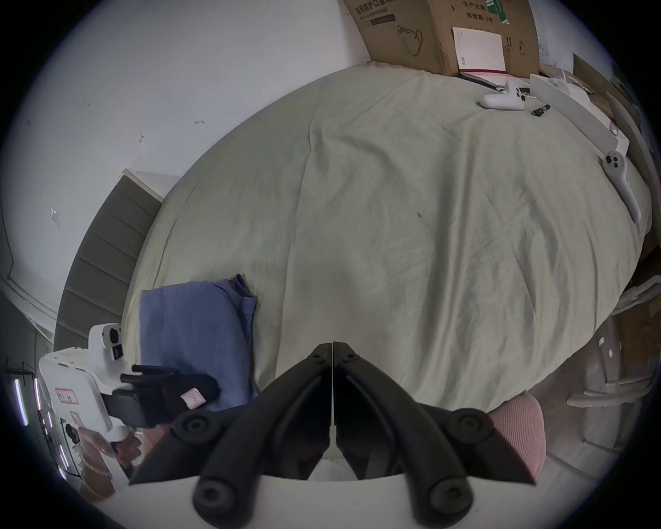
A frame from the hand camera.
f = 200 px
Q1. Answer this for the image: the point at column 395, row 292 closer to the camera than the point at column 428, row 332? Return a boolean.
A1. false

Q2. Give the 3D distance separating the point at column 314, row 367 and the point at column 292, row 306. Answer in centimeters.
A2. 10.9cm or so.

Q3. distance from camera to the point at column 287, row 213, in centimeters?
A3. 24.3cm from the camera.

